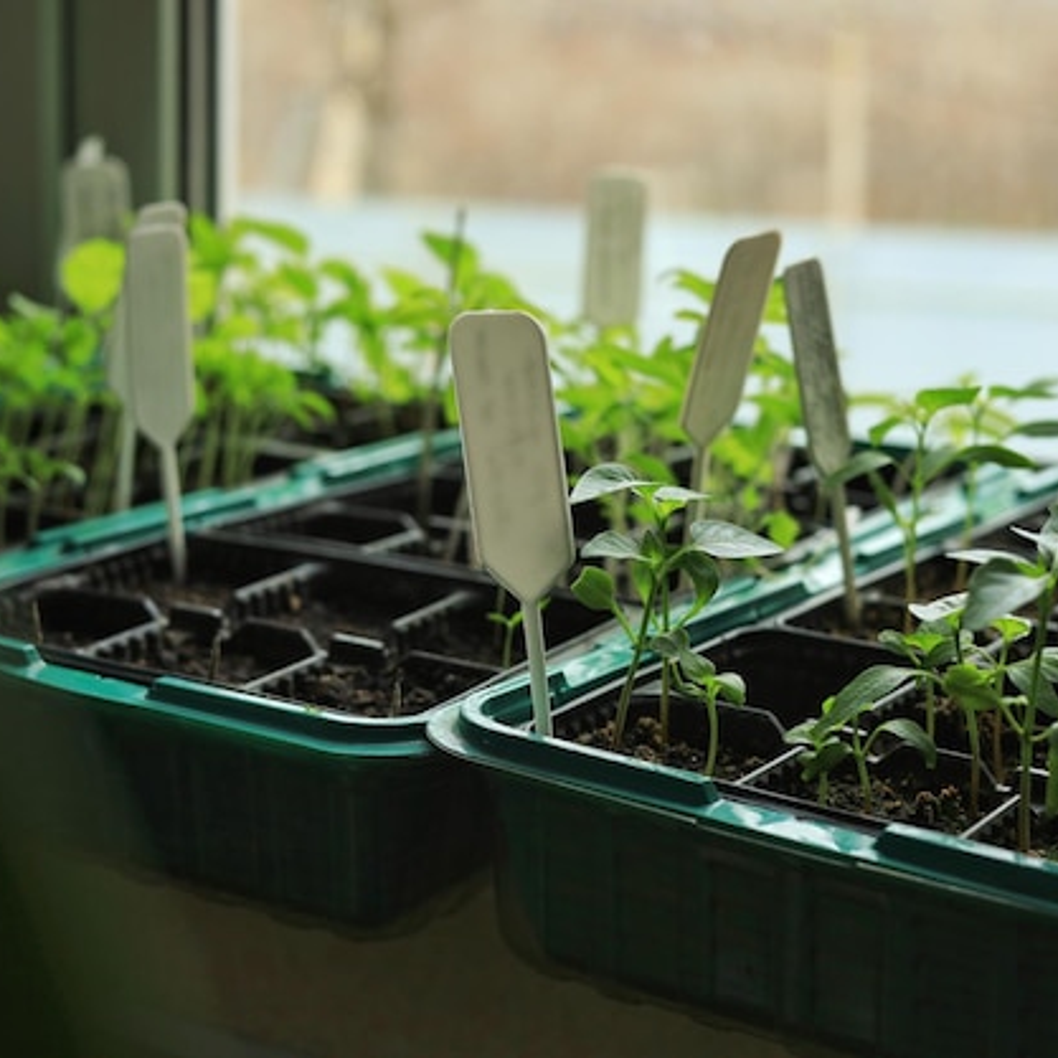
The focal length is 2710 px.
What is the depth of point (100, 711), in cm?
77.3
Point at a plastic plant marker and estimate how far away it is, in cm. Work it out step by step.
Location: (516, 465)
Opposite edges: (496, 313), (546, 734)
Span in pixels = √((546 − 496)² + (734 − 313)²) = 424 px
True span ≈ 10.9 cm
Depth = focal length × true span ÷ span in pixels = 2710 × 10.9 ÷ 424 = 69.7 cm
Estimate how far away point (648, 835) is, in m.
0.677
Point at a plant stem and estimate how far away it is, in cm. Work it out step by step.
Location: (1031, 724)
Opposite edges: (1021, 851), (1049, 582)
Span in pixels = √((1049 − 1021)² + (851 − 582)²) = 270 px
True span ≈ 6.8 cm
Depth = focal length × true span ÷ span in pixels = 2710 × 6.8 ÷ 270 = 68.3 cm
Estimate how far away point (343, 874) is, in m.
0.737
